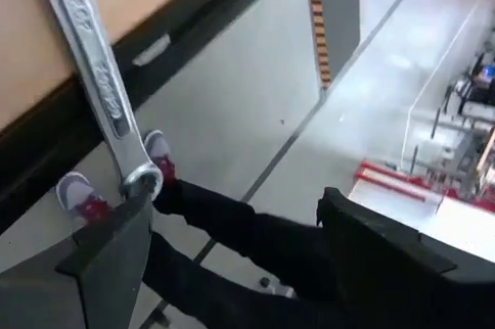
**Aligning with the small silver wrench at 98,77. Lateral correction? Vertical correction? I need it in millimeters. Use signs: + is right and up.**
[-39, +44]

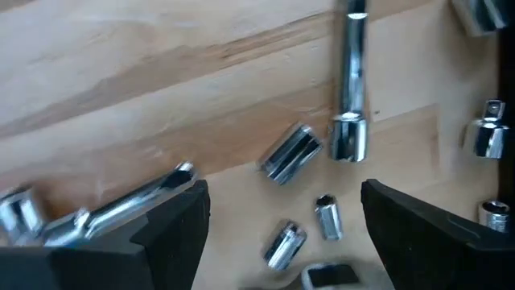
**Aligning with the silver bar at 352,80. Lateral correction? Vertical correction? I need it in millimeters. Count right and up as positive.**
[+27, +43]

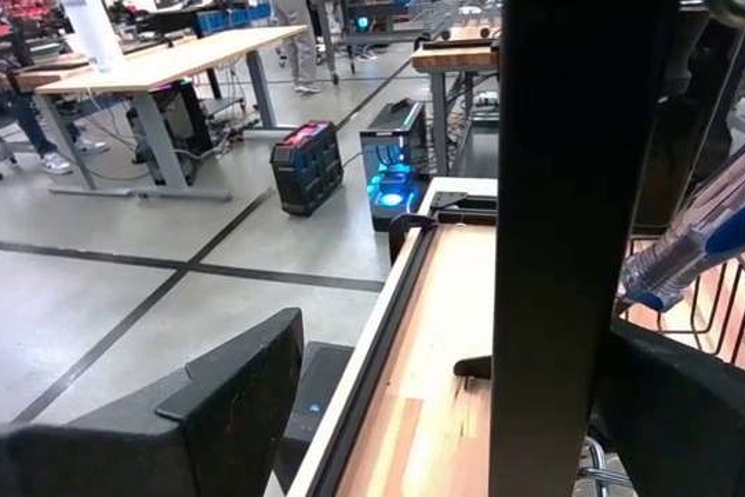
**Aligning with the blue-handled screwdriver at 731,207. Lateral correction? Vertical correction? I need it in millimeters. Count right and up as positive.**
[+106, +17]

